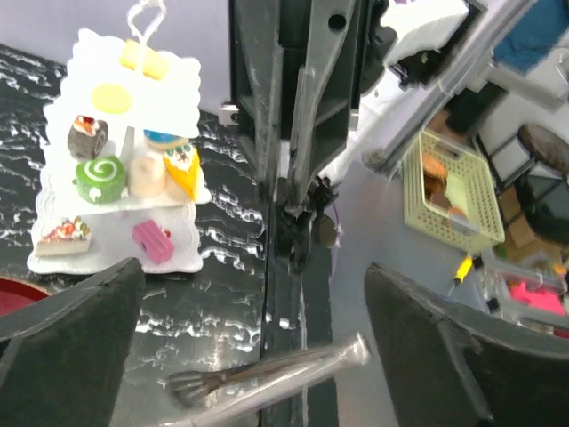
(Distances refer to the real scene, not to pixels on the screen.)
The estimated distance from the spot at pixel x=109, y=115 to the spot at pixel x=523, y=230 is 92.6 inches.
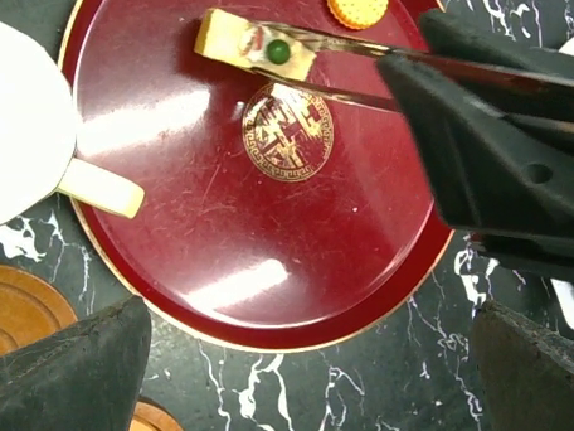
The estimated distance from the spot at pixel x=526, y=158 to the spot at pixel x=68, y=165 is 7.0 inches.
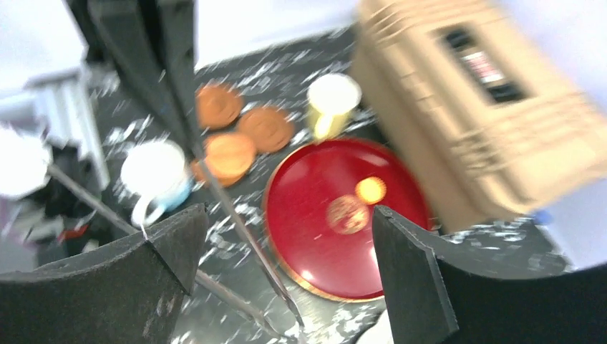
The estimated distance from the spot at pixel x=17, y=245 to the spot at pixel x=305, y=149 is 19.5 inches.
